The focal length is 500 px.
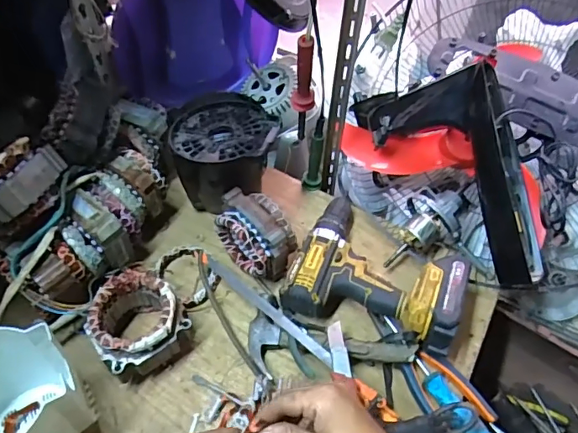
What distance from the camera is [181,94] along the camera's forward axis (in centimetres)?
82.5

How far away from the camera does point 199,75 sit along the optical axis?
2.706 ft

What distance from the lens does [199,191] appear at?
0.706m

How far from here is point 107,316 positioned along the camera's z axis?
0.602 m

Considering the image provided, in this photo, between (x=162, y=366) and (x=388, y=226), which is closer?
(x=162, y=366)

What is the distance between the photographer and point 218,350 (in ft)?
2.046

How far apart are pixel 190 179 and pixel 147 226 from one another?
0.319 feet

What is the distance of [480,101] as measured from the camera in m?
0.613

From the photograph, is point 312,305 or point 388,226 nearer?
point 312,305

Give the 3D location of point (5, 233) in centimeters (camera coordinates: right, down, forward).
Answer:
(-32.3, 2.0, 56.6)

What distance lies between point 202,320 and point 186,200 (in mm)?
197

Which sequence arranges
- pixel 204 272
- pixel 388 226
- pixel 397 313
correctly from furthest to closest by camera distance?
1. pixel 388 226
2. pixel 204 272
3. pixel 397 313

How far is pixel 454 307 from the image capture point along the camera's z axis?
0.572 metres

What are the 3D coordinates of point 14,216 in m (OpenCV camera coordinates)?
(-0.306, 0.000, 0.553)

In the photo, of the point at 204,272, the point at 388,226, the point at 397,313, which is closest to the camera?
the point at 397,313

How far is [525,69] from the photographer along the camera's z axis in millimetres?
719

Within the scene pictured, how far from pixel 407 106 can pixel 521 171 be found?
0.593 feet

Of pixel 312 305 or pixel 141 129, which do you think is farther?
pixel 141 129

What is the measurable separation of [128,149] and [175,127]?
0.077 meters

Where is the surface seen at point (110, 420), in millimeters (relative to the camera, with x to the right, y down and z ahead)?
(-207, 237, 575)

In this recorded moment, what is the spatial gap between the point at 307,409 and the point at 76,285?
352 millimetres

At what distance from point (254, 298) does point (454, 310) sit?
24.4 centimetres

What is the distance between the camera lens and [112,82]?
75.7 centimetres
